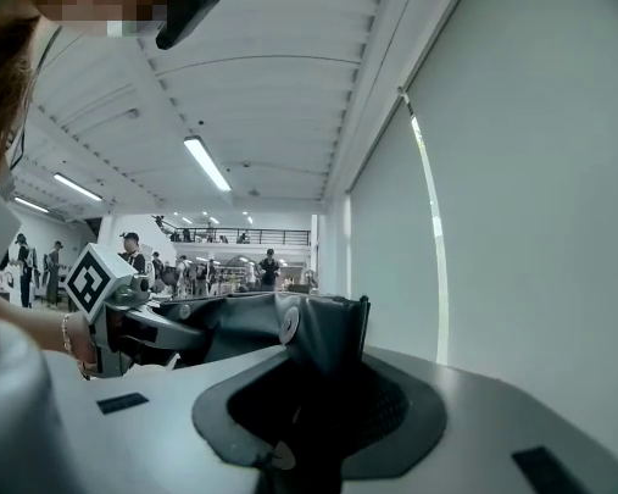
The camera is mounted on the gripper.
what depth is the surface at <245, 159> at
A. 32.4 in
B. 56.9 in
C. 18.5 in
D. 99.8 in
D
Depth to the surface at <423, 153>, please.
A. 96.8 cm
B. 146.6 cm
A
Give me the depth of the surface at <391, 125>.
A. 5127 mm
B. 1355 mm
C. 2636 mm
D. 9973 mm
B
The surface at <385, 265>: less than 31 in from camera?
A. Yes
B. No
B
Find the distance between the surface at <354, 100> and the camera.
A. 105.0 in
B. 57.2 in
B
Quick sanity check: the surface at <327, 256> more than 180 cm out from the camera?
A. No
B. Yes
B
